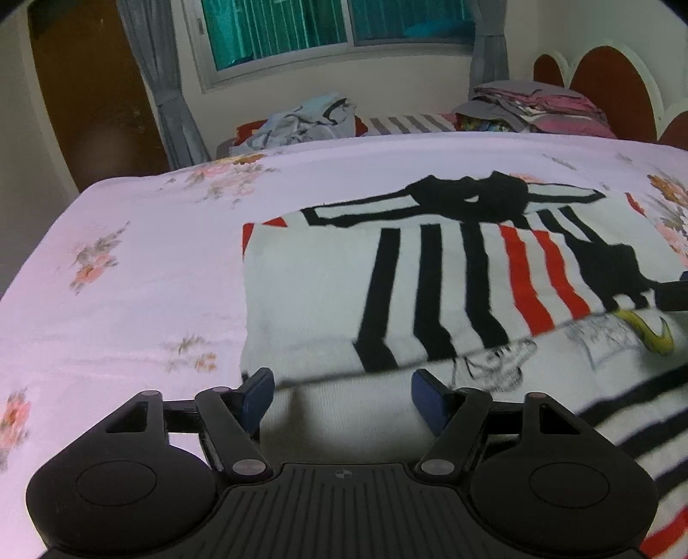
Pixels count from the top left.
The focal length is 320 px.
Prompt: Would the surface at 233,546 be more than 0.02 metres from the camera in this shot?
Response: Yes.

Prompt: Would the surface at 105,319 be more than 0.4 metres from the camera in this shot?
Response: No.

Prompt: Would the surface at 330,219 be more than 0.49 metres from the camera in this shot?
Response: No.

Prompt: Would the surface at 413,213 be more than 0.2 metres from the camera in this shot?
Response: Yes.

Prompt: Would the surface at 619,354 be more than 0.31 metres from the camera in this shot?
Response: No.

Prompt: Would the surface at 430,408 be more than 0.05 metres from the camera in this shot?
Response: Yes.

